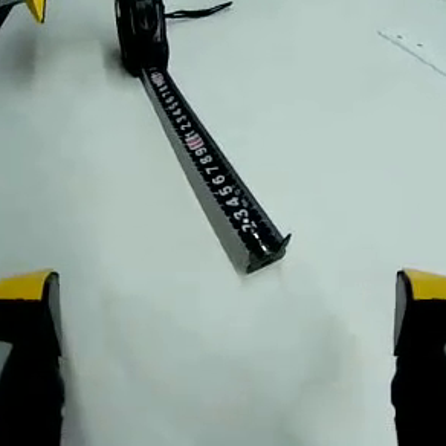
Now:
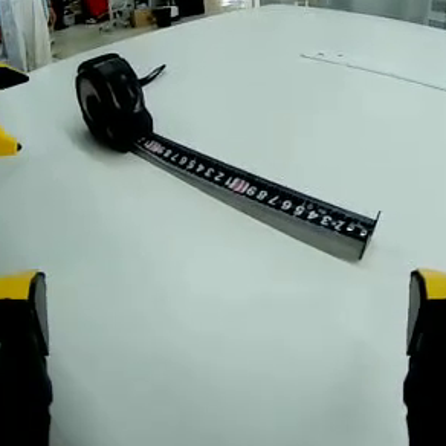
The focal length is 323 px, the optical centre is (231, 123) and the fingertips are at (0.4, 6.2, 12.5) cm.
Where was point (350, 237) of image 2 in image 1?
[246, 245]
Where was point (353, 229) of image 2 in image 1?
[258, 238]
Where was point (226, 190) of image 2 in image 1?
[181, 142]
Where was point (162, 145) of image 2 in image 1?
[164, 79]
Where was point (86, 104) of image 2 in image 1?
[116, 22]
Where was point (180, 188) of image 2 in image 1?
[153, 126]
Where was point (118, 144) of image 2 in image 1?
[130, 66]
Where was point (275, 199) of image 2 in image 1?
[213, 169]
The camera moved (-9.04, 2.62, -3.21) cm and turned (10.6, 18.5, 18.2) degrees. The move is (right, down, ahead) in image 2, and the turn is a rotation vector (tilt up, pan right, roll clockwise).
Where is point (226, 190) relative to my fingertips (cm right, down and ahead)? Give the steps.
In image 1: (181, 142)
Lens distortion: small
Corrected for the turn = (181, 142) rotated by (-10.6, -18.5, -18.2) degrees = (83, 244)
Parallax in x = 83 - 226 = -143 px
Pixels from centre = 83 - 231 = -148 px
Depth = (focal length × move right - pixels from centre × move ahead) / parallax = (323 × (-9.04) - (-148) × (-3.21)) / (-143) = (-2919.92 - 475.08) / (-143) = -3395 / (-143) = 23.7 cm
Right of the camera = (x - centre x) × depth / focal length = (226 - 231) × 23.7 / 323 = -0.4 cm
Down from the camera = (y - centre y) × depth / focal length = (190 - 123) × 23.7 / 323 = 4.9 cm
From the fingertips = (right, down, depth) - fingertips = (-0.4, 4.9, 23.7) - (0.4, 6.2, 12.5) = (-0.8, -1.3, 11.2) cm
Would the fingertips close on that exact spot? no
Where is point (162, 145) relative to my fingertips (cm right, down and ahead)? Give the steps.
In image 1: (164, 79)
Lens distortion: small
Corrected for the turn = (164, 79) rotated by (-10.6, -18.5, -18.2) degrees = (42, 181)
Parallax in x = 42 - 162 = -120 px
Pixels from centre = 42 - 231 = -189 px
Depth = (focal length × move right - pixels from centre × move ahead) / parallax = (323 × (-9.04) - (-189) × (-3.21)) / (-120) = (-2919.92 - 606.69) / (-120) = -3526.61 / (-120) = 29.4 cm
Right of the camera ≈ -6.4 cm
Down from the camera ≈ 2.1 cm
From the fingertips = (right, down, depth) - fingertips = (-6.4, 2.1, 29.4) - (0.4, 6.2, 12.5) = (-6.8, -4.1, 16.9) cm
Would the fingertips close on that exact spot? no
